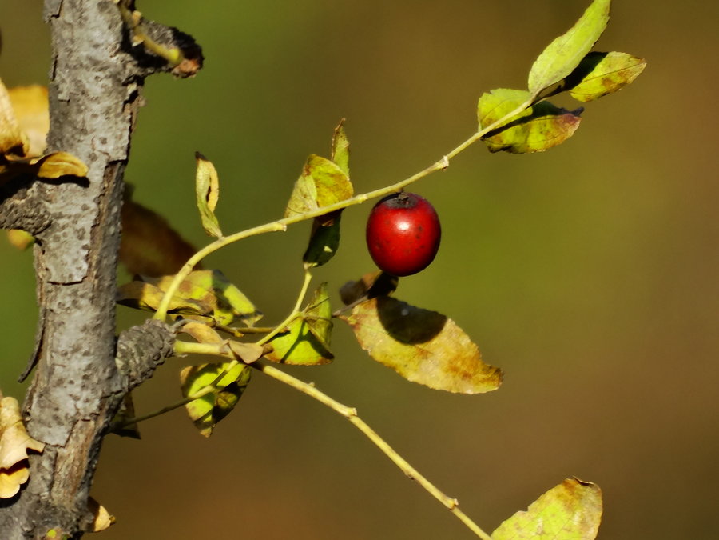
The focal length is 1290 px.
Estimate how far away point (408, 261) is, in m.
0.217
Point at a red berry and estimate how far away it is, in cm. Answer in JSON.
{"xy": [403, 234], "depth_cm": 21.7}
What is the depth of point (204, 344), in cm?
20.4
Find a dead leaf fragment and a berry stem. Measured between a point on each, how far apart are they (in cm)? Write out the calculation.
Dead leaf fragment: pixel (421, 346), depth ≈ 21.7 cm
Berry stem: pixel (322, 211), depth ≈ 20.5 cm
Offset in the image plane ≈ 2.7 cm
Depth offset = 21.7 - 20.5 = 1.2 cm
Total distance = √(offset in the image plane² + depth offset²) = √(2.7² + 1.2²) = 3.0 cm
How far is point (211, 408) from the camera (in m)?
0.225
